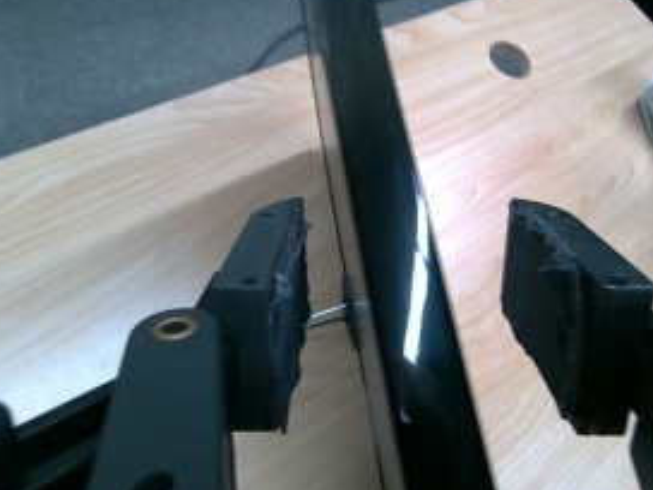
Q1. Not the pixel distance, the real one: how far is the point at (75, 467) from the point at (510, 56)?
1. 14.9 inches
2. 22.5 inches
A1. 2

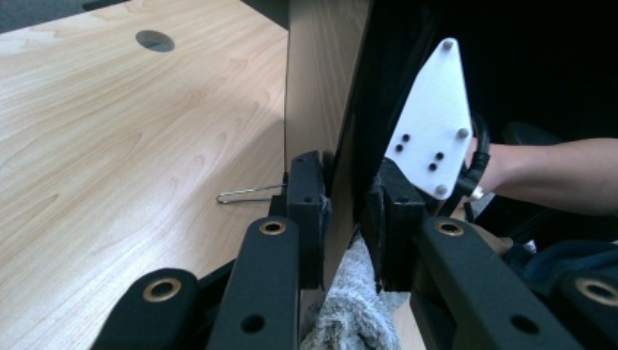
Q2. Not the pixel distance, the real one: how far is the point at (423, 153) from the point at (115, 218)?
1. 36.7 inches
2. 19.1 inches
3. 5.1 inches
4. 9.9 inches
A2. 4

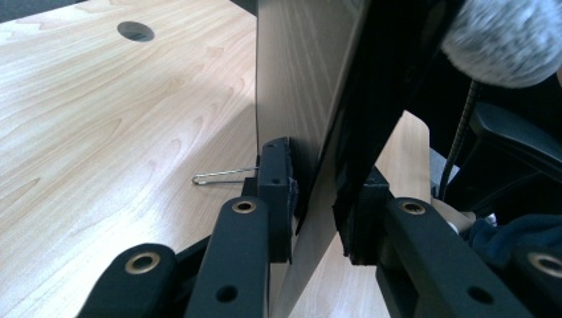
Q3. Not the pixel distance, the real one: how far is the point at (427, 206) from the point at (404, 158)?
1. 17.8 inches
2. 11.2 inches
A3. 1

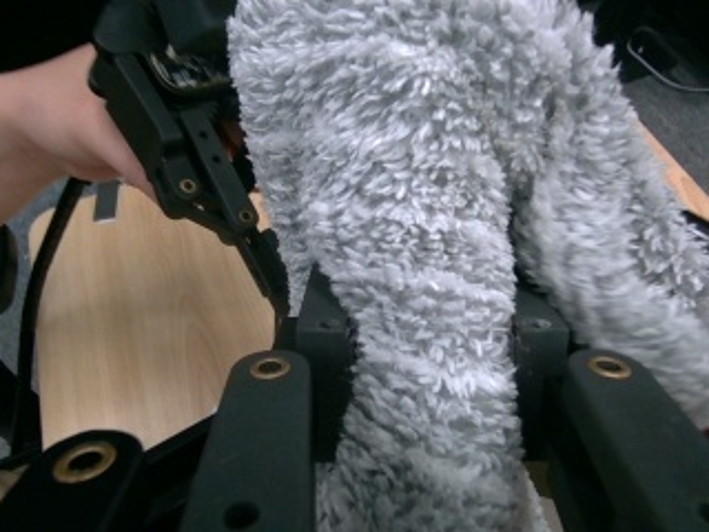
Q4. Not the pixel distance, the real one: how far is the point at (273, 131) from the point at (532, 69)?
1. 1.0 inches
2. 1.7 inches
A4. 2

